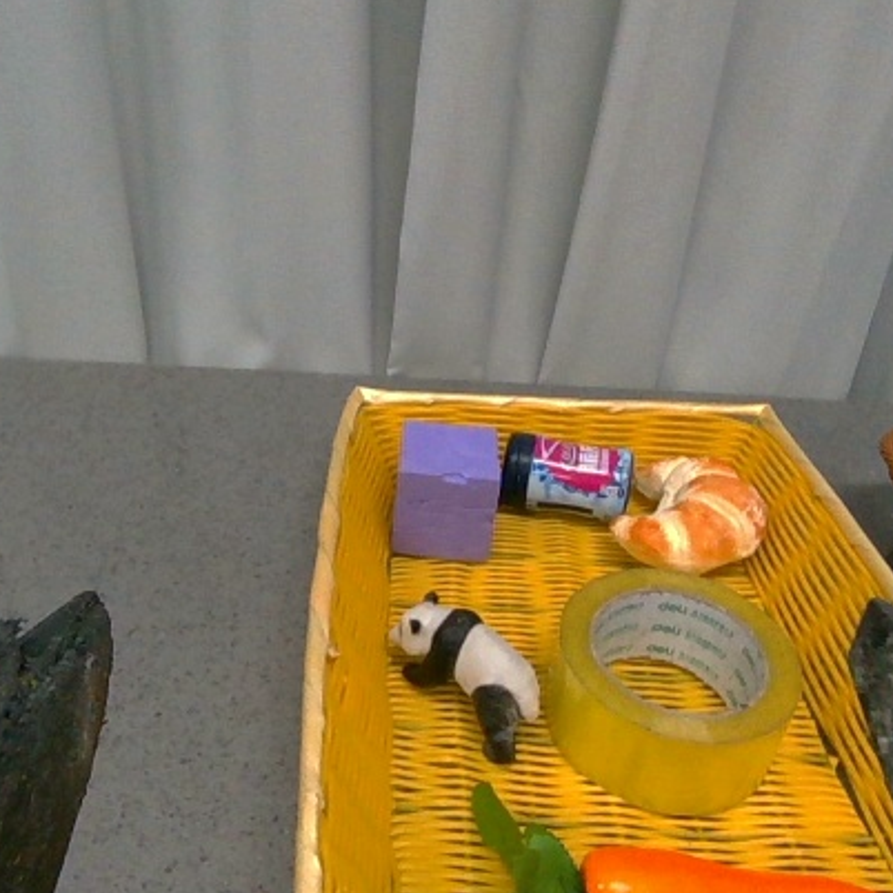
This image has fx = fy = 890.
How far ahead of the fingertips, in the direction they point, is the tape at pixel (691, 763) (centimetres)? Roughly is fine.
18
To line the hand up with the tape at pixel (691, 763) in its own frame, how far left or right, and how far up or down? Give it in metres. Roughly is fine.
0.12 right, then 0.23 down
